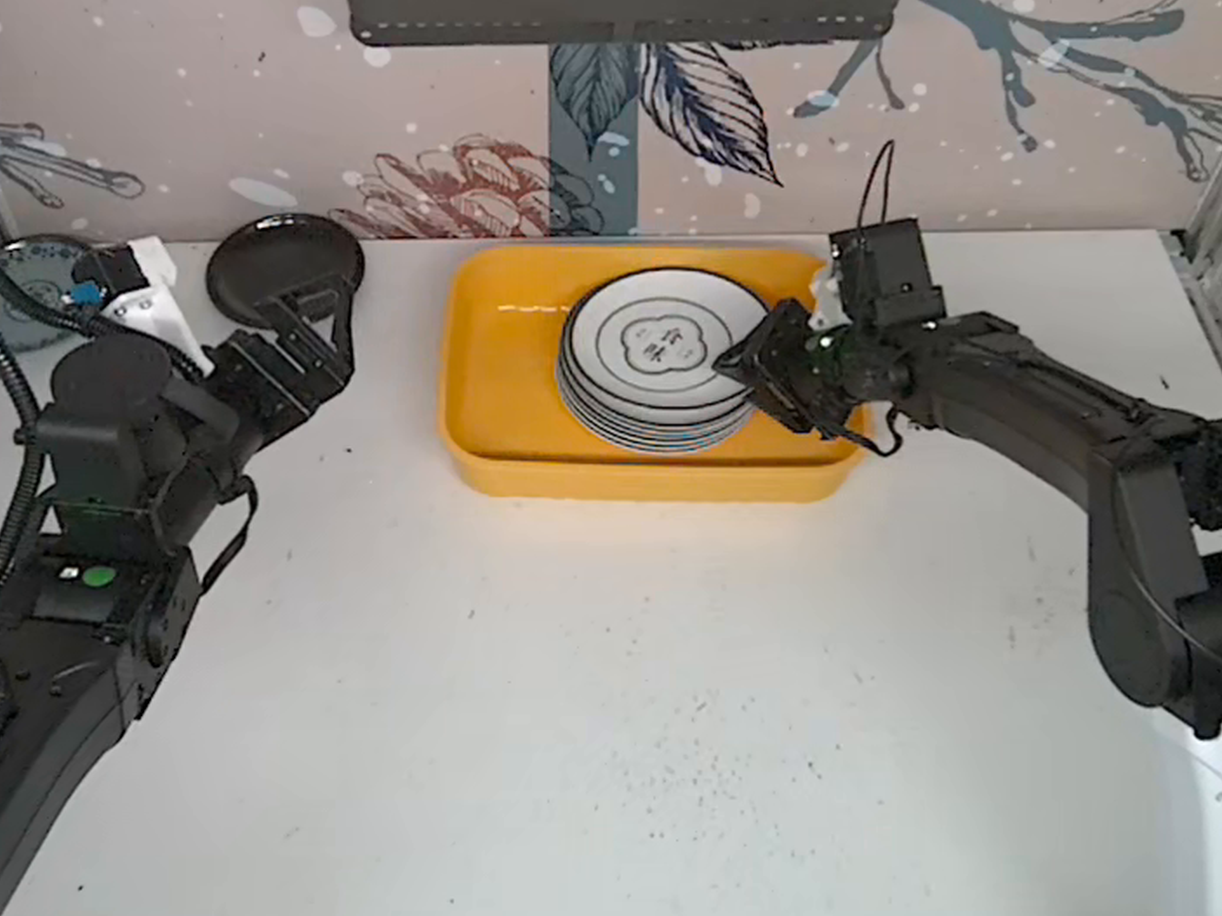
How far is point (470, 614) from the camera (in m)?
0.980
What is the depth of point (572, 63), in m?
1.120
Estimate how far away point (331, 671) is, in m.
0.954
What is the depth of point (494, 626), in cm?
97.4
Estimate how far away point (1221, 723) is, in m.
0.598
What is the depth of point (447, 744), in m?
0.910
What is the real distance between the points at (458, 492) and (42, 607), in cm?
47.2
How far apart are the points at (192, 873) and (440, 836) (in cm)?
17.7
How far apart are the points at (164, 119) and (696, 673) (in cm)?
67.7
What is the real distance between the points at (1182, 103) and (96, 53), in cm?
97.6
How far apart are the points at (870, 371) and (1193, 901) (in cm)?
33.8
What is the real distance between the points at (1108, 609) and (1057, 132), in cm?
68.9
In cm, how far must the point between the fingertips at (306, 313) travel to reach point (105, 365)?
20.1
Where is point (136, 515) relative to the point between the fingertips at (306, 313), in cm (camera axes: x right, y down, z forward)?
-4.7, 10.4, -19.3
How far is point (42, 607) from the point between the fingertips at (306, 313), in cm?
27.0
